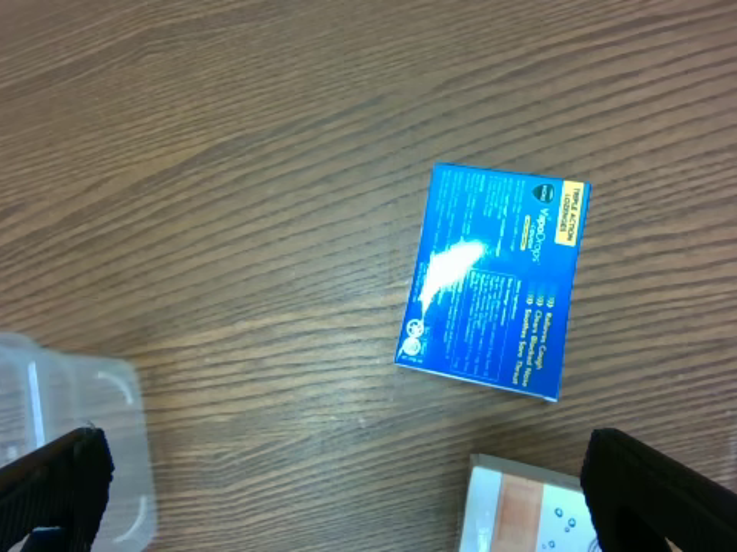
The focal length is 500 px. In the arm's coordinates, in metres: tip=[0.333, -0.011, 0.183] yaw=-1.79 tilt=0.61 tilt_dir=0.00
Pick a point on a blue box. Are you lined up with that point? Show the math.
Blue box: at (482, 338)
Spot straight below the gripper: (391, 389)
Offset right in the picture ≈ 0.049 m
Offset up in the picture ≈ 0.028 m
Picture right, in the arm's axes = (cos(yaw), sin(yaw)) = (cos(-1.79), sin(-1.79)) = (-0.217, -0.976)
Picture up, in the arm's axes = (-sin(yaw), cos(yaw)) = (0.976, -0.217)
Move = offset right × picture right + offset up × picture up = 0.049 × (-0.217, -0.976) + 0.028 × (0.976, -0.217) = (0.017, -0.054) m
New position = tip + move = (0.333, -0.011) + (0.017, -0.054) = (0.350, -0.065) m
Length of the move = √(0.017² + (-0.054)²) = 0.057 m
Lined up (within 0.02 m)? 0.057 ≥ 0.02, so no
